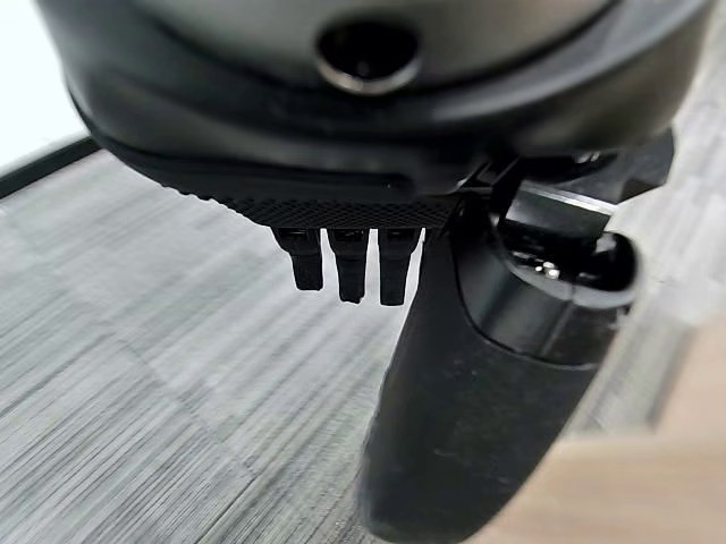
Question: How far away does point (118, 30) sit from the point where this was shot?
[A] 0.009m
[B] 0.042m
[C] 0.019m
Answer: B

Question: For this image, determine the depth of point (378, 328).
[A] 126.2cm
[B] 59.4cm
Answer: B

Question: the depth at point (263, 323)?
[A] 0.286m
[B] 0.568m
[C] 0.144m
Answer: B

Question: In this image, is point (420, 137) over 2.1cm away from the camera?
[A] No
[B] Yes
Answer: B

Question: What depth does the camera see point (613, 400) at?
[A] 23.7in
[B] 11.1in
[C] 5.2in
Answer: A

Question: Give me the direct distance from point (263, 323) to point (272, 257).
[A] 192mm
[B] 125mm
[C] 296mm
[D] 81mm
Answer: B

